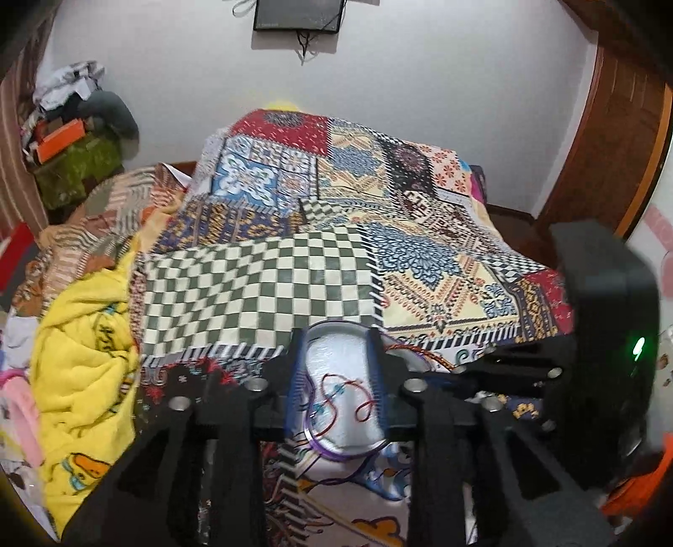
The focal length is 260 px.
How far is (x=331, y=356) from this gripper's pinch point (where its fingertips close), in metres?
0.058

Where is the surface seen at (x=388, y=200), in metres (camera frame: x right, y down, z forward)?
(0.110, -0.152, 0.538)

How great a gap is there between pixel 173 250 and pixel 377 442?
1.191ft

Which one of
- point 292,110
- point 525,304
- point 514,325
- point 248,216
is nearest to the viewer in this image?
point 514,325

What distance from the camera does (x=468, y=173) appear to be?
0.683 meters

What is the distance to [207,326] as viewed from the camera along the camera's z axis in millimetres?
192

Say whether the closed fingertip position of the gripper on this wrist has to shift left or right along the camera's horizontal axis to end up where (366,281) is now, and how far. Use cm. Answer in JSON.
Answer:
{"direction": "right", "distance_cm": 2.7}

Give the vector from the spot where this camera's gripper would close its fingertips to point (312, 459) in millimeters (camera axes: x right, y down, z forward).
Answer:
(-17, 92, 10)

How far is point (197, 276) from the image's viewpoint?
0.238 metres

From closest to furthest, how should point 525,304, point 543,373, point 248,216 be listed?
point 543,373 < point 525,304 < point 248,216

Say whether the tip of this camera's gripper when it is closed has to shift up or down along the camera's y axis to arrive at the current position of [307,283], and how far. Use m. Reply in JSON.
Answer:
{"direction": "up", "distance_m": 0.024}

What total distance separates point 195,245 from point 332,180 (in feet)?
0.999

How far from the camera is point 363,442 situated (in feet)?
0.452

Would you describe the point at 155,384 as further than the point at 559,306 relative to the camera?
No

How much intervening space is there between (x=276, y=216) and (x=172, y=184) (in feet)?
1.705

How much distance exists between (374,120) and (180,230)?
1224 mm

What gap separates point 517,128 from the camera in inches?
47.85

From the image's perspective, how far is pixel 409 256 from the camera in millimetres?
269

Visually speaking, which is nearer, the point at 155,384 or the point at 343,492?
the point at 343,492

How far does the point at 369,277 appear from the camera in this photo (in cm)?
24.1

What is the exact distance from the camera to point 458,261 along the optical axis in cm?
28.6

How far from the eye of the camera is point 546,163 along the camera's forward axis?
1.396 meters

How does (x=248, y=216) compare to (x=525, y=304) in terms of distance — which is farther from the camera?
(x=248, y=216)

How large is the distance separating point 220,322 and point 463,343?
8.58 inches

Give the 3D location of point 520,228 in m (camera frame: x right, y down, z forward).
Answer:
(1.463, -0.343, 1.684)

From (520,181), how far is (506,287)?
1871 mm

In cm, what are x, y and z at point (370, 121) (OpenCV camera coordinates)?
(17.4, -80.2, 121.2)
